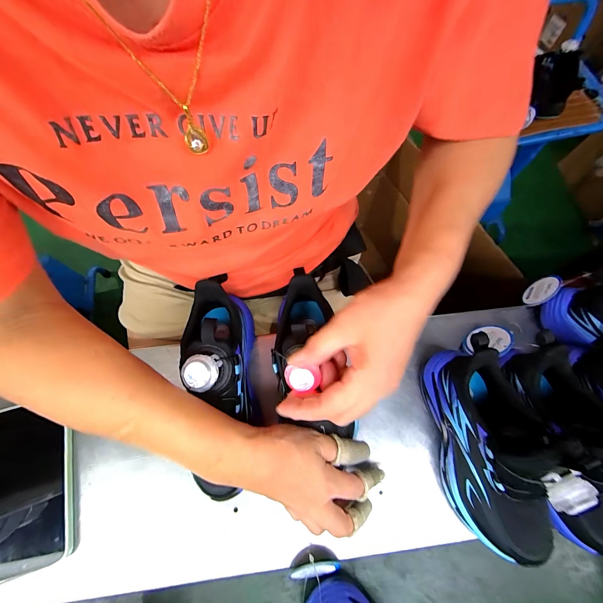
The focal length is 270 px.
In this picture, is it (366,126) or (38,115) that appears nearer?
(38,115)

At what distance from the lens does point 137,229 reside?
17.5cm

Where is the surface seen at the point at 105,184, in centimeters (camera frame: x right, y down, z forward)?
(-10.5, -6.3, 14.8)

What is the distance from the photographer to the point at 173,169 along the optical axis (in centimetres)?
15.6

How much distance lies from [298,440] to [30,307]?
0.218m

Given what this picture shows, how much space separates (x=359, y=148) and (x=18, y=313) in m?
0.252

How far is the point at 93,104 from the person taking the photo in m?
0.124

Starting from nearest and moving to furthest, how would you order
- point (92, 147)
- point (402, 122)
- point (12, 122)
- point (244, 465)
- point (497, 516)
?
point (12, 122) < point (92, 147) < point (402, 122) < point (244, 465) < point (497, 516)

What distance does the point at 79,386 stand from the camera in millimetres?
181

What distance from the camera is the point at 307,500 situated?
0.750 feet

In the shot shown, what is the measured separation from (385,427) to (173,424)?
23.1cm

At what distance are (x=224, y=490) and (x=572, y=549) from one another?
1.205ft

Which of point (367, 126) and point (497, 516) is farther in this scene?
point (497, 516)

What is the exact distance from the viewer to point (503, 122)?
206mm

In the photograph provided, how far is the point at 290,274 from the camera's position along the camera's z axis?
352 mm

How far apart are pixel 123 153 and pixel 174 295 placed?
0.914 feet

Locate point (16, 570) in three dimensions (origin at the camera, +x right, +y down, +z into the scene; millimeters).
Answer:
(-271, 256, 262)

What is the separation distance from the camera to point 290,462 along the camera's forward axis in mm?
221

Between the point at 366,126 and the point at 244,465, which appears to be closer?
the point at 366,126

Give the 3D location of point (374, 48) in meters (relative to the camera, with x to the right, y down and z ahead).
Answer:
(0.036, -0.124, 0.135)

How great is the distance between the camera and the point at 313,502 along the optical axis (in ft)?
0.751

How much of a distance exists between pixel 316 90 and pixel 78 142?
0.398 feet

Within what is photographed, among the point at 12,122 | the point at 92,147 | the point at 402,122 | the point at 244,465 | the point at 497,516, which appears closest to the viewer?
the point at 12,122
